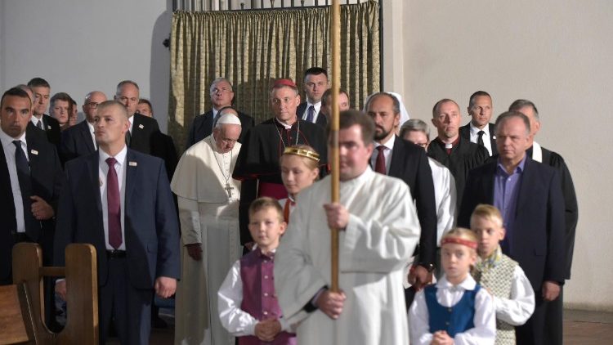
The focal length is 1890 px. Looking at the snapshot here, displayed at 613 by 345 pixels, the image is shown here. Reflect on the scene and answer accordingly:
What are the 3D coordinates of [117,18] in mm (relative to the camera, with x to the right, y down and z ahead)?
(-2133, -1737, 21359)

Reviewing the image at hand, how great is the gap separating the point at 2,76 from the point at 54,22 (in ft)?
2.96

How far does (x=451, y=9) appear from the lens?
19.2 meters

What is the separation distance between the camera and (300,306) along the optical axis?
759cm

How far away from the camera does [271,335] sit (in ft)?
29.6

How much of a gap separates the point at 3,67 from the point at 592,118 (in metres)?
7.44

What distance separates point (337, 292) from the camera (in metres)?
7.46

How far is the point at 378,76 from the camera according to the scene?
19.2m

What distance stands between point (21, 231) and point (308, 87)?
15.7 ft

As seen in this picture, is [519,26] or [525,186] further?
[519,26]

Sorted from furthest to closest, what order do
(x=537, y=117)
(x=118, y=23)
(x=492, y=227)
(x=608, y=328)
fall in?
(x=118, y=23), (x=608, y=328), (x=537, y=117), (x=492, y=227)

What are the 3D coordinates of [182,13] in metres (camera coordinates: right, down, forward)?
(-1.33, -1.71, 20.42)

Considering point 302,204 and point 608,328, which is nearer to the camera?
point 302,204

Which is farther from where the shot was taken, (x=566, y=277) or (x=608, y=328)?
(x=608, y=328)

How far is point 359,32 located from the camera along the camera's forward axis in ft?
63.6

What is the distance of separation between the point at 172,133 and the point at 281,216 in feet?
35.8

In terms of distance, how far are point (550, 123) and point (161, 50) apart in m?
4.90

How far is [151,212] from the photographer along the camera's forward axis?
10.6m

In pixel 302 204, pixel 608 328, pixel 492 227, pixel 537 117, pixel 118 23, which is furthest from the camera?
pixel 118 23

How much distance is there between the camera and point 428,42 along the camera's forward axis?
64.0ft

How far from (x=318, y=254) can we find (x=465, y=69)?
11.6 metres

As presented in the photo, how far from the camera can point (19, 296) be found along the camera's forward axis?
9367mm

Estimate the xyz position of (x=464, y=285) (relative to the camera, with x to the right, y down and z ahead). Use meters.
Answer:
(0.74, 0.53, 8.85)
